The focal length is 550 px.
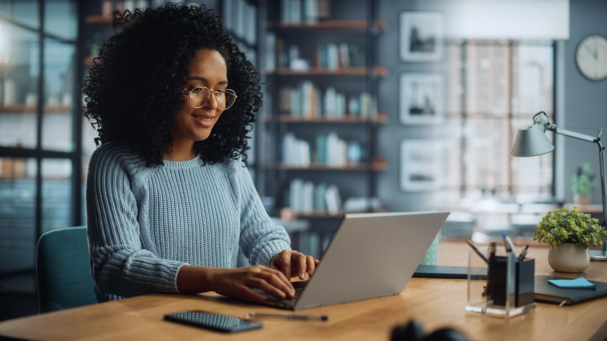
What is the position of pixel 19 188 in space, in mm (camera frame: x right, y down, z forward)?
(-1477, 93, 2867)

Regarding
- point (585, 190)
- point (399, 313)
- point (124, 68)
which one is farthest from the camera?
point (585, 190)

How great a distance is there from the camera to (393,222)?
1.02 meters

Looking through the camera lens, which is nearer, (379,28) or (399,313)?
(399,313)

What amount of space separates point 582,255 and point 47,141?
2764 millimetres

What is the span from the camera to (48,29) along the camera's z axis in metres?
3.11

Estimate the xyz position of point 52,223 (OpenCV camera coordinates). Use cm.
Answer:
(-144, 30, 317)

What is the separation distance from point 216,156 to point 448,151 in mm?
4231

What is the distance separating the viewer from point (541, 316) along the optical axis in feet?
3.37

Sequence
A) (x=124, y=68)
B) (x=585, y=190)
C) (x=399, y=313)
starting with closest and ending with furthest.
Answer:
(x=399, y=313) < (x=124, y=68) < (x=585, y=190)

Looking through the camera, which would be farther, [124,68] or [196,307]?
[124,68]

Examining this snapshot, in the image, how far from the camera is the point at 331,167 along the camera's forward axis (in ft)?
16.5

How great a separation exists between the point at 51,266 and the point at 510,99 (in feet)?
17.2

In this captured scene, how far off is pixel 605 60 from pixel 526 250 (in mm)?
5156

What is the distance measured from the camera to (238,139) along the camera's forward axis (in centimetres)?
176

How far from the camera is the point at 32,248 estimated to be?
9.80ft

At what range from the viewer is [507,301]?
3.29 feet

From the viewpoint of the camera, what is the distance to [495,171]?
5750 mm

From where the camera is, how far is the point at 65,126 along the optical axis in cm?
330

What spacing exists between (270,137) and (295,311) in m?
4.40

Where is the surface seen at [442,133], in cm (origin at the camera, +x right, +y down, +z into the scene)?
(138, -37, 550)

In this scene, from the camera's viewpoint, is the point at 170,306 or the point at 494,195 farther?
the point at 494,195

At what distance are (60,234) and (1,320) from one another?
5.15ft
